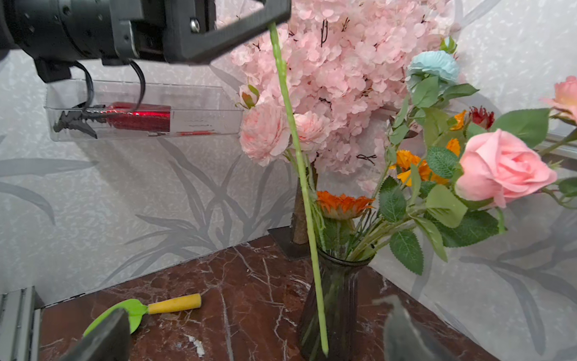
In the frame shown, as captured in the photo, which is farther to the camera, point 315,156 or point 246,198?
point 246,198

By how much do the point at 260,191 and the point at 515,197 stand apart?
68.9 cm

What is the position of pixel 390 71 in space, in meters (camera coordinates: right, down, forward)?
(0.196, -0.201, 0.573)

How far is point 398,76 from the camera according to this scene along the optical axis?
0.585 meters

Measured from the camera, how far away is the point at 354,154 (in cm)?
70.7

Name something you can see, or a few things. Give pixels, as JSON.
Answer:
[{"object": "vase", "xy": [331, 320]}, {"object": "pink flower stem", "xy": [291, 121]}]

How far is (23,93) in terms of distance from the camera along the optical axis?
0.445 metres

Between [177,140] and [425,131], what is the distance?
0.512m

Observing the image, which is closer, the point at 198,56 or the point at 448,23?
the point at 198,56

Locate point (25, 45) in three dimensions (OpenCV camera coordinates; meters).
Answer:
(-0.201, -0.095, 0.189)

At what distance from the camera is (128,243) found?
2.167ft

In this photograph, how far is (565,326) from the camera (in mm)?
548

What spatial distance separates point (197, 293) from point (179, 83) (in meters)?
0.435

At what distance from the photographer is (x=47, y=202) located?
525mm

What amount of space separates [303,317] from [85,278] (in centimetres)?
49.9

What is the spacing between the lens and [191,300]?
22.52 inches

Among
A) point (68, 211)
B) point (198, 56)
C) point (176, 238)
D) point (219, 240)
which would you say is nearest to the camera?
point (198, 56)

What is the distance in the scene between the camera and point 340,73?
582 millimetres
